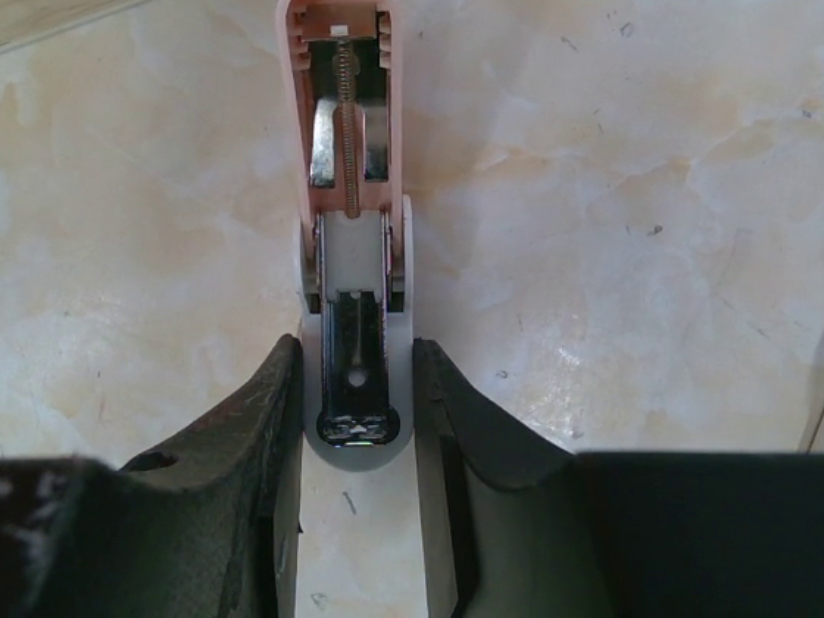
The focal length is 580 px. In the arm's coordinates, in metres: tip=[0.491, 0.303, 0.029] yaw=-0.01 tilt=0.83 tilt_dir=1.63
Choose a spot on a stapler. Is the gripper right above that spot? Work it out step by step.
Stapler: at (345, 103)
Where the gripper would land: (369, 347)
Error right in the picture ≈ -0.004 m
Error up in the picture ≈ 0.057 m
Picture right, in the arm's axes = (cos(yaw), sin(yaw)) = (cos(-0.01), sin(-0.01)) = (1.000, -0.010)
Picture up, in the arm's axes = (-sin(yaw), cos(yaw)) = (0.010, 1.000)
Move = error right * picture right + error up * picture up = -0.004 * (1.000, -0.010) + 0.057 * (0.010, 1.000) = (-0.003, 0.057) m
Target = tip + move = (0.491, 0.303) + (-0.003, 0.057) = (0.488, 0.360) m
Distance to move = sqrt((-0.003)^2 + 0.057^2) = 0.057 m
Lined up (within 0.02 m)? 0.057 >= 0.02, so no
